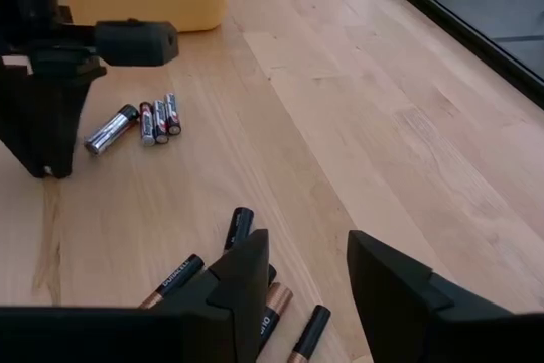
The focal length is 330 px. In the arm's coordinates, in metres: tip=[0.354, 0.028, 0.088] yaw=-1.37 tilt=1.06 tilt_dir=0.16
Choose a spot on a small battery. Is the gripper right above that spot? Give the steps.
Small battery: pixel (170, 99)
Where the gripper would land: (283, 328)
Error right in the picture ≈ -0.097 m
Error up in the picture ≈ 0.176 m
Picture right, in the arm's axes = (cos(yaw), sin(yaw)) = (cos(-1.37), sin(-1.37)) = (0.199, -0.980)
Picture up, in the arm's axes = (-sin(yaw), cos(yaw)) = (0.980, 0.199)
Move = error right × picture right + error up × picture up = -0.097 × (0.199, -0.980) + 0.176 × (0.980, 0.199) = (0.153, 0.130) m
Goal = tip + move = (0.354, 0.028) + (0.153, 0.130) = (0.507, 0.158) m
Distance to move = √(0.153² + 0.130²) = 0.201 m
Lined up (within 0.02 m)? 0.201 ≥ 0.02, so no
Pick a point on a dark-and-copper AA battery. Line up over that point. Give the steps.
Dark-and-copper AA battery: pixel (190, 266)
Where the gripper would land: (283, 328)
Error right in the picture ≈ -0.055 m
Error up in the picture ≈ 0.030 m
Picture right, in the arm's axes = (cos(yaw), sin(yaw)) = (cos(-1.37), sin(-1.37)) = (0.199, -0.980)
Picture up, in the arm's axes = (-sin(yaw), cos(yaw)) = (0.980, 0.199)
Move = error right × picture right + error up × picture up = -0.055 × (0.199, -0.980) + 0.030 × (0.980, 0.199) = (0.018, 0.060) m
Goal = tip + move = (0.354, 0.028) + (0.018, 0.060) = (0.372, 0.088) m
Distance to move = √(0.018² + 0.060²) = 0.063 m
Already lined up (within 0.02 m)? 0.063 ≥ 0.02, so no
